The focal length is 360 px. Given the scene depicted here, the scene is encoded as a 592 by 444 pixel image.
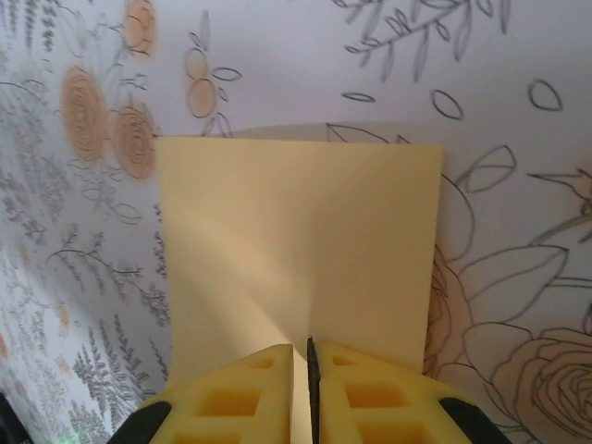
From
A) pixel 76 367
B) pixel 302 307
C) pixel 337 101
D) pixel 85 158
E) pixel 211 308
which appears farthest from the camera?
pixel 76 367

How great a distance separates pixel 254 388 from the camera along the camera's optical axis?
7.0 cm

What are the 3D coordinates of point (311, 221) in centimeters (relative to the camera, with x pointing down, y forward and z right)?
(0.0, 9.4, 0.3)

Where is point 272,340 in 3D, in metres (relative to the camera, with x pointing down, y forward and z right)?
(0.037, 0.111, -0.008)

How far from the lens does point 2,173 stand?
236mm

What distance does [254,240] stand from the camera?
107mm

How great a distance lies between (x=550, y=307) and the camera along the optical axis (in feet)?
0.212

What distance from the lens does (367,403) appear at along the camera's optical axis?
0.239 feet

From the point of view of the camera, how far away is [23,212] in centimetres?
22.6

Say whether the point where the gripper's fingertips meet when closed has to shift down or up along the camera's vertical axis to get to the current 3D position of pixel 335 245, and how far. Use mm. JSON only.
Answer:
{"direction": "up", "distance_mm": 30}

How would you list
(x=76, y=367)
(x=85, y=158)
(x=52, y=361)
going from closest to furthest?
1. (x=85, y=158)
2. (x=76, y=367)
3. (x=52, y=361)

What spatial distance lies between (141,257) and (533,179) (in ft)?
0.450

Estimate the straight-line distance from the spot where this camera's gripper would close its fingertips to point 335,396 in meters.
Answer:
0.029

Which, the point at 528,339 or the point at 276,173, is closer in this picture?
the point at 528,339

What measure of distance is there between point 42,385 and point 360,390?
311 mm

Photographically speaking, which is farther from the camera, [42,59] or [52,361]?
[52,361]

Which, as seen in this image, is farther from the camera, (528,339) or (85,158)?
(85,158)

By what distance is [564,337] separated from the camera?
0.064 metres

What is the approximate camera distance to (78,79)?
5.95 inches

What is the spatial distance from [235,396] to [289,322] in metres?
0.037

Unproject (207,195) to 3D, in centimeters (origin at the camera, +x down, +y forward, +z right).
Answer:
(-0.8, 11.5, -2.9)

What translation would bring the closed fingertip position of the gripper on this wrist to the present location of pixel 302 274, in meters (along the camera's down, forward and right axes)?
(-0.021, 0.006, 0.000)

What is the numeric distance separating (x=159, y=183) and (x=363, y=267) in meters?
0.082

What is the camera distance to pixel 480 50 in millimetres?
63

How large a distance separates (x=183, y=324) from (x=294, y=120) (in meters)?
0.092

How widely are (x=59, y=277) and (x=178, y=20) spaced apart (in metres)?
0.173

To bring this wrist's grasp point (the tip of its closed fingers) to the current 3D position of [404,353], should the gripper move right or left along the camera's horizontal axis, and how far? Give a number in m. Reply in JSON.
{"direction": "right", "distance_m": 0.024}
